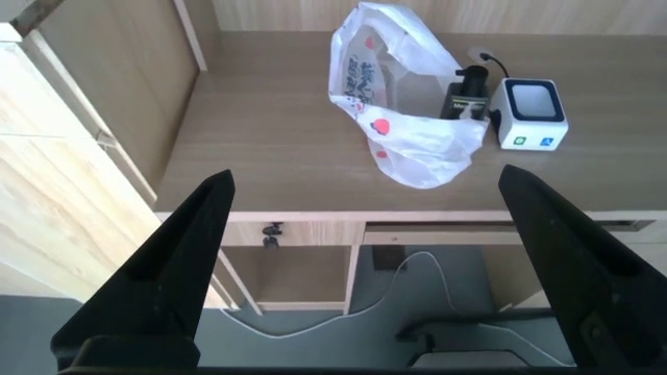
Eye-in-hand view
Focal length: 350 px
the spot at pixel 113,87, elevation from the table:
140 millimetres
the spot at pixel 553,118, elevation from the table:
58 millimetres
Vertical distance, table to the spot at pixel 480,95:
103 millimetres
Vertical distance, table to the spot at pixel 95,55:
185 millimetres
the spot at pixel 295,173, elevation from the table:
0 millimetres
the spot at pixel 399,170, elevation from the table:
39 millimetres
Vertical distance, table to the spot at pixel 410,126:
91 millimetres
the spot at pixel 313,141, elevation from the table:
0 millimetres
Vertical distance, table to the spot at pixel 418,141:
75 millimetres
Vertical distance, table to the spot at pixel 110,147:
86 millimetres
